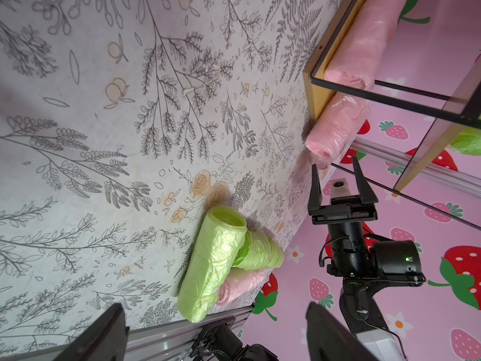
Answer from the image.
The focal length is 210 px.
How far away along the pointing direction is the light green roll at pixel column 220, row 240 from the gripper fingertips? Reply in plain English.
Counting only the direction the gripper points, the light green roll at pixel column 220, row 240 is ahead of the jaw tips by 4.9 inches.
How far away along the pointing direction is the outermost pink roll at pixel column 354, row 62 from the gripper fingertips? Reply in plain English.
Counting only the direction the gripper points, the outermost pink roll at pixel column 354, row 62 is ahead of the jaw tips by 10.1 inches.
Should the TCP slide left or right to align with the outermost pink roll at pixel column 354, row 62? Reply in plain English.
The side of the gripper that the outermost pink roll at pixel column 354, row 62 is on is the right.
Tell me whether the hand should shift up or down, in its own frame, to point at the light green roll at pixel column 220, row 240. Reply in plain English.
In gripper coordinates, the vertical direction toward the light green roll at pixel column 220, row 240 is down.
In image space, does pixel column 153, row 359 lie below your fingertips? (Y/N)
Y.
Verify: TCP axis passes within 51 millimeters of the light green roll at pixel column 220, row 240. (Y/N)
N.
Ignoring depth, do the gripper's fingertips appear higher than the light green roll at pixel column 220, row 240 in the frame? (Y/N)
N.
